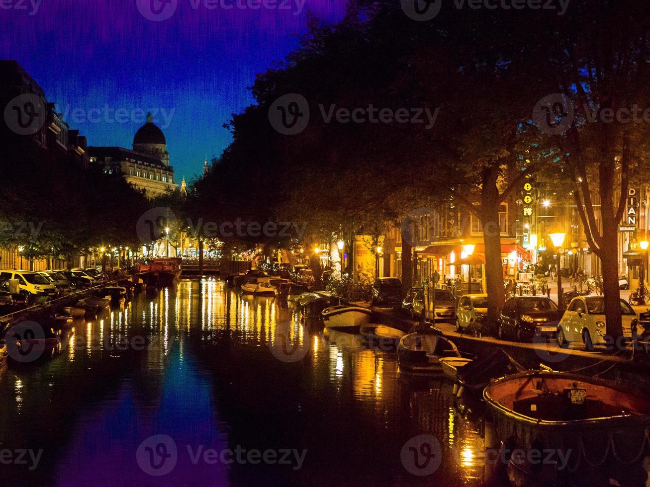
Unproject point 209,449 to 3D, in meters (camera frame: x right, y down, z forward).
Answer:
(-2.04, 3.64, 14.71)

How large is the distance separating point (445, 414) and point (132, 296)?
50022 millimetres

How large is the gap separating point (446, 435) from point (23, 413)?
348 inches

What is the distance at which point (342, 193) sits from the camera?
114 ft

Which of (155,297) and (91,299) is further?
(155,297)

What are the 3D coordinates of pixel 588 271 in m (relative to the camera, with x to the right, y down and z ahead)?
(23.29, 2.49, 73.74)

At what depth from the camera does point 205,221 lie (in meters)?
71.6

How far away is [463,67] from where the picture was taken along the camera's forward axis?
1020 inches

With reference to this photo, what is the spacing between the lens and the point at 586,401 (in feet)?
48.6

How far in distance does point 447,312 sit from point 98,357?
1623 centimetres

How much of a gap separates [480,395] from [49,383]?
36.1 feet

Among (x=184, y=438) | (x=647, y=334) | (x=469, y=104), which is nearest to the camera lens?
(x=184, y=438)

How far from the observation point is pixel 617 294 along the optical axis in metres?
22.1

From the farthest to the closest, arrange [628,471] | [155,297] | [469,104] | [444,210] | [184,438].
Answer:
[155,297] > [444,210] > [469,104] > [184,438] > [628,471]

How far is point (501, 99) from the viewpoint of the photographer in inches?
903

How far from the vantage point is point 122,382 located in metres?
21.8

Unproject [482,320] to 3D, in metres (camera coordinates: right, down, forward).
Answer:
(5.55, 2.73, 29.39)

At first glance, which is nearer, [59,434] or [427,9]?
[59,434]

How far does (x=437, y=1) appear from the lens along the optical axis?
2799cm

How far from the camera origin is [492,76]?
79.1 feet

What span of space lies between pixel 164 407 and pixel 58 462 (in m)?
4.95

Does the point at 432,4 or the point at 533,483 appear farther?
the point at 432,4

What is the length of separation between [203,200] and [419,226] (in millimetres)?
19198
